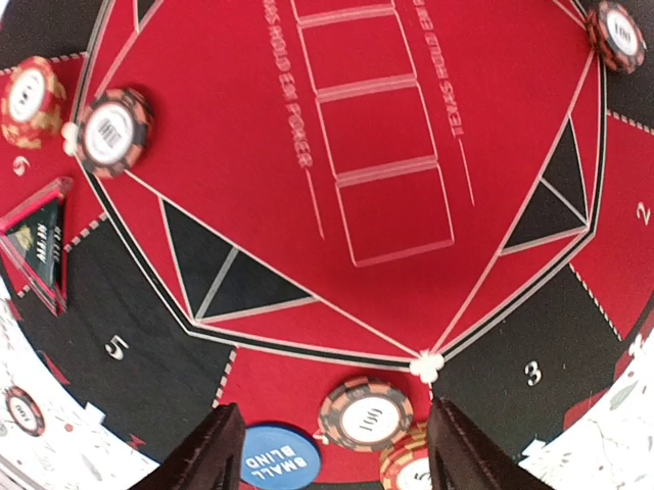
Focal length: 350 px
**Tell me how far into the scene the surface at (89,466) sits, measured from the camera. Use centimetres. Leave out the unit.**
16.3

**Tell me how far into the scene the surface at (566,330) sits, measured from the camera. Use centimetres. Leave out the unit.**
15.4

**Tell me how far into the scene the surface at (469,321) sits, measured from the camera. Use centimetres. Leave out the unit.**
15.1

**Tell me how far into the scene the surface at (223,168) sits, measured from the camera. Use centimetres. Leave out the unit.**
14.1

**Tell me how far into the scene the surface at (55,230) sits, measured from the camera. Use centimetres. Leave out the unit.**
13.8

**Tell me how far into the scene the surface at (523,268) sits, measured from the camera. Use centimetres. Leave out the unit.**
14.9

